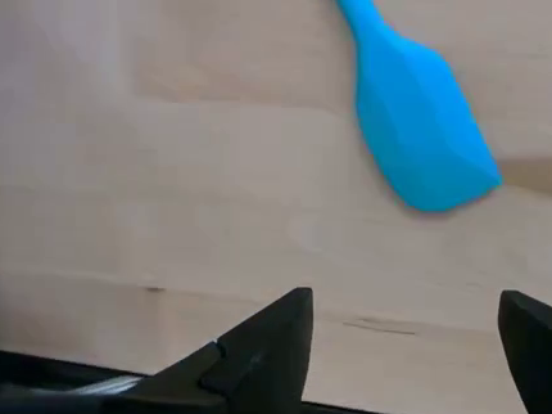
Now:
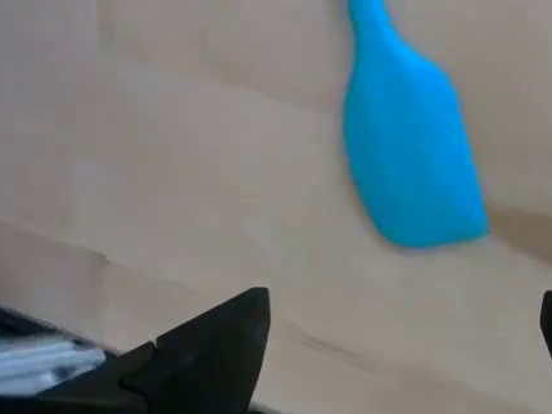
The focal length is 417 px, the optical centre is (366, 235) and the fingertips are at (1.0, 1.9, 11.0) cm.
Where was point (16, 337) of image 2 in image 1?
[89, 383]
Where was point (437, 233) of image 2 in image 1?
[457, 193]
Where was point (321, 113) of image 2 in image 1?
[337, 112]
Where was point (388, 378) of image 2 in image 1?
[431, 340]
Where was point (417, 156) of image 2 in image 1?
[428, 129]
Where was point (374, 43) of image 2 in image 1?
[372, 39]
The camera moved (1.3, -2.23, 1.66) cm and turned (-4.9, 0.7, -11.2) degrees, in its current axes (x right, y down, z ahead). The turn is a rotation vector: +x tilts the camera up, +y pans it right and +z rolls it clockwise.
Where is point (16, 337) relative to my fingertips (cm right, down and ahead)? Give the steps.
Match in image 1: (89, 383)
Lens distortion: small
With the camera's turn undone = (89, 383) rotated by (4.9, -0.7, 11.2) degrees = (68, 289)
Shift in x = 68 - 16 = 52 px
Pixels from centre = 68 - 366 = -298 px
Depth = (focal length * move right - pixels from centre * move ahead) / shift = (417 * 1.3 - (-298) * 1.66) / 52 = (542.1 - (-494.68)) / 52 = 1036.78 / 52 = 19.9 cm
Right of the camera: about -17.0 cm
Down from the camera: about 5.0 cm
Offset = (right, down, depth) - fingertips = (-17.0, 5.0, 19.9) - (1.0, 1.9, 11.0) = (-18.0, 3.1, 8.9) cm
Would the fingertips close on that exact spot? no
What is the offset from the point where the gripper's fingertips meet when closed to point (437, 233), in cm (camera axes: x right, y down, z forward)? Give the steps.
Match in image 1: (457, 193)
Lens distortion: small
With the camera's turn undone = (457, 193) rotated by (4.9, -0.7, 11.2) degrees = (463, 175)
Shift in y = 175 - 233 = -58 px
Pixels from centre = 175 - 235 = -60 px
Depth = (focal length * move down - pixels from centre * move ahead) / shift = (417 * (-2.23) - (-60) * 1.66) / (-58) = (-929.91 - (-99.6)) / (-58) = -830.31 / (-58) = 14.3 cm
Right of the camera = (x - centre x) * depth / focal length = (437 - 366) * 14.3 / 417 = 2.4 cm
Down from the camera = (y - centre y) * depth / focal length = (233 - 235) * 14.3 / 417 = -0.1 cm
Offset = (right, down, depth) - fingertips = (2.4, -0.1, 14.3) - (1.0, 1.9, 11.0) = (1.4, -2.0, 3.3) cm
Would the fingertips close on that exact spot? no
